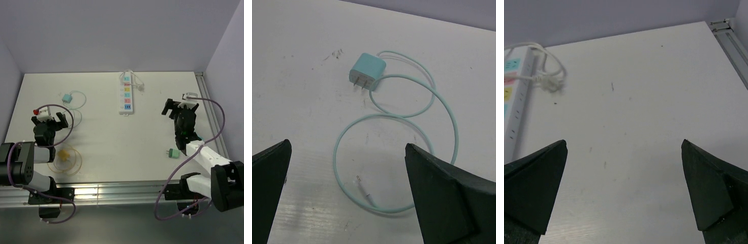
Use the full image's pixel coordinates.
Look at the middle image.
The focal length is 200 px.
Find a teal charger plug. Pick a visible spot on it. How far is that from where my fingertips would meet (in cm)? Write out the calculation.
Where the fingertips would meet: at (347, 146), depth ≈ 14.9 cm
Teal charger plug: at (367, 72), depth ≈ 27.7 cm
Forward = object depth − fingertip depth = 27.7 − 14.9 = 12.8 cm
Right of the fingertips ≈ 2.2 cm
Down from the fingertips ≈ -8.8 cm
Total distance = √(forward² + right² + down²) = √(12.8² + 2.2² + (-8.8)²) = 15.7 cm
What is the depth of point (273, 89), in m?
0.27
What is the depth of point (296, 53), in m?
0.31
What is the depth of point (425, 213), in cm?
10.6
